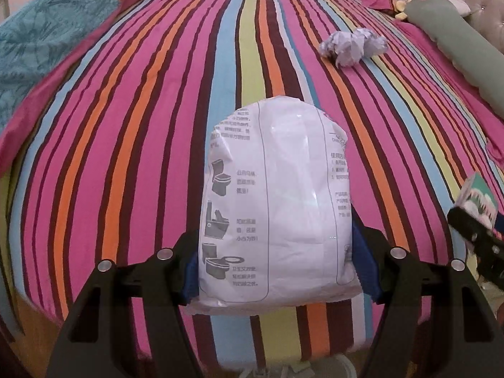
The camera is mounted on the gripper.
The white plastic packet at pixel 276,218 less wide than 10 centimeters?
Yes.
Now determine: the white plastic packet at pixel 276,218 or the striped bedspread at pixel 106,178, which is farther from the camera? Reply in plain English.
Between the white plastic packet at pixel 276,218 and the striped bedspread at pixel 106,178, the object deeper in the scene is the striped bedspread.
